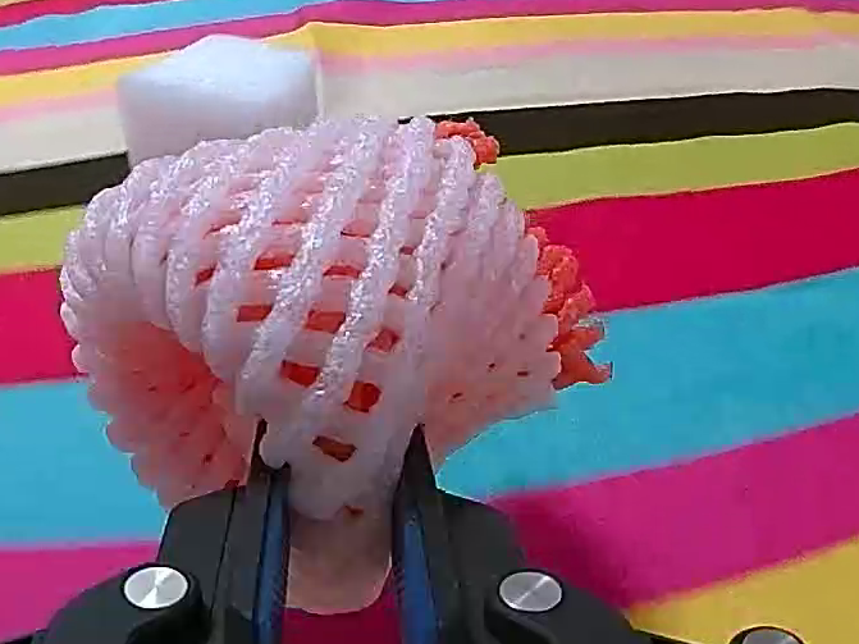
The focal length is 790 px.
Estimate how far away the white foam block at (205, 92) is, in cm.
29.0
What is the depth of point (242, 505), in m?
0.096
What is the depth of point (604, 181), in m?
0.324
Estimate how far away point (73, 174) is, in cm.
36.1
